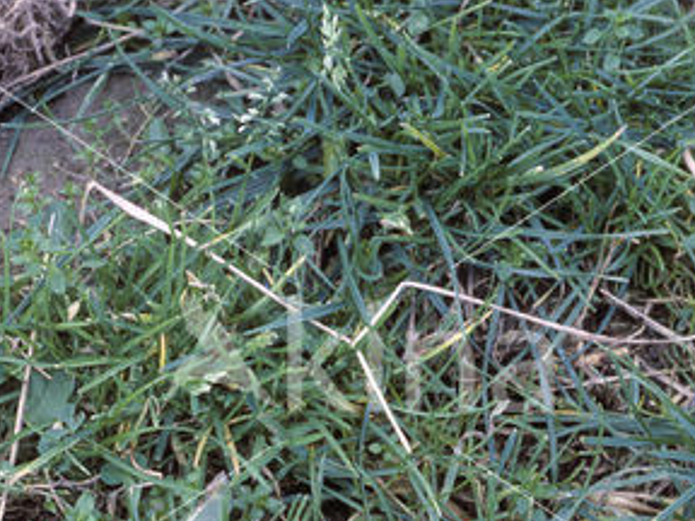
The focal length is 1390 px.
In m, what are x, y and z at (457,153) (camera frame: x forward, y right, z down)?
(2.72, 0.21, -0.21)

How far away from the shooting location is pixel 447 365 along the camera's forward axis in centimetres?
264

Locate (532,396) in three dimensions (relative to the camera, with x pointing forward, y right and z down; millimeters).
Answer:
(2649, 355, 262)

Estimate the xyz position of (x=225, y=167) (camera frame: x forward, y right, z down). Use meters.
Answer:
(2.75, -0.24, -0.18)

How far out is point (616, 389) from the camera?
2706mm

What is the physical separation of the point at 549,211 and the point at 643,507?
2.05 ft

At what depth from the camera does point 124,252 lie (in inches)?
104

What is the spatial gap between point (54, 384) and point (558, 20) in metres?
1.23

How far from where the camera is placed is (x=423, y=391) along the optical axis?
2.62m

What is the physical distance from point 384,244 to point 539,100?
43 cm

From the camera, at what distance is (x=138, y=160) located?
2793mm

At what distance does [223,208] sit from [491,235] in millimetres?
527

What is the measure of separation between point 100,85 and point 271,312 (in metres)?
0.64

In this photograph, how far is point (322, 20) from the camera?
110 inches

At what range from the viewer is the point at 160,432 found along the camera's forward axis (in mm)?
2537

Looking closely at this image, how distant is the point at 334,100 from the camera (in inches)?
110

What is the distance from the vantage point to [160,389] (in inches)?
99.9

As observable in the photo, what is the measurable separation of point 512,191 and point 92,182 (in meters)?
0.83
